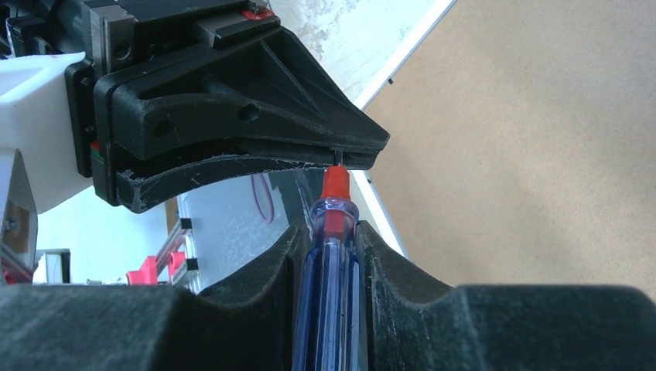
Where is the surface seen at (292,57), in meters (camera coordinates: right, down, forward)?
(-0.022, -0.070, 0.175)

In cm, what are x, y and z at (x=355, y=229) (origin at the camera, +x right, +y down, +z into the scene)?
(0.8, 1.5, 13.0)

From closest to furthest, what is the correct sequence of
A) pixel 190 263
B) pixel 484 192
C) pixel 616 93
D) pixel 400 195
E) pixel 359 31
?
pixel 616 93
pixel 484 192
pixel 400 195
pixel 359 31
pixel 190 263

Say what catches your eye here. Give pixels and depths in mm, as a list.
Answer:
- screwdriver [329,294]: 108 mm

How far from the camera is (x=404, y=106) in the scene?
0.354 metres

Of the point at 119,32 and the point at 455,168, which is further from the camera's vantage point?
the point at 455,168

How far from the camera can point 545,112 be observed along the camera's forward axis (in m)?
0.252

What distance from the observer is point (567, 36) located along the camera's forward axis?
0.243 meters

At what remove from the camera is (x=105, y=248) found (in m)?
2.290

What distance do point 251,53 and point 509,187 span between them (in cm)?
22.3

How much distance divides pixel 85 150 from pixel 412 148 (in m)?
0.283

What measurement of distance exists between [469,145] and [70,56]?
0.280 meters

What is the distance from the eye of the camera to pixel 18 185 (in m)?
0.100

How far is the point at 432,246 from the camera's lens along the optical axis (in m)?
0.323

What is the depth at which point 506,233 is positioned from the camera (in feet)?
0.888

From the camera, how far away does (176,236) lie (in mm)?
866

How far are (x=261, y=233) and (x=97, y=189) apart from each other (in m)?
0.450

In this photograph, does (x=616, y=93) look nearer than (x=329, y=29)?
Yes
